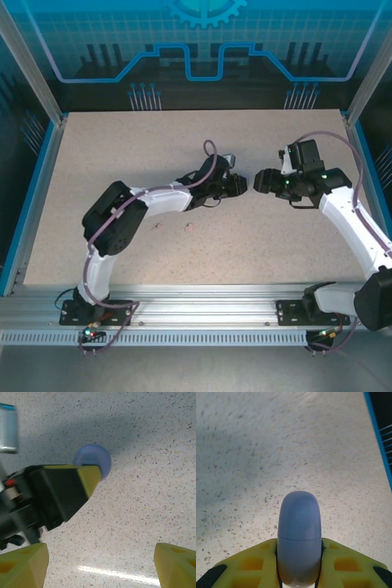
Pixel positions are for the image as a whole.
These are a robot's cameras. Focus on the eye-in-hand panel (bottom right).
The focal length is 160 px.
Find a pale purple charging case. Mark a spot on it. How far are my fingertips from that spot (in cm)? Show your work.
Where the fingertips would meet: pixel (298, 548), depth ≈ 9.3 cm
Pale purple charging case: pixel (299, 527), depth ≈ 7.1 cm
Forward = object depth - fingertip depth = 7.1 - 9.3 = -2.2 cm
Right of the fingertips ≈ 0.0 cm
Down from the fingertips ≈ -1.7 cm
Total distance = sqrt(forward^2 + right^2 + down^2) = sqrt((-2.2)^2 + 0.0^2 + (-1.7)^2) = 2.8 cm
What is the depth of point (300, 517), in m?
0.072
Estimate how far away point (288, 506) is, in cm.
7.5
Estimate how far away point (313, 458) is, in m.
0.244
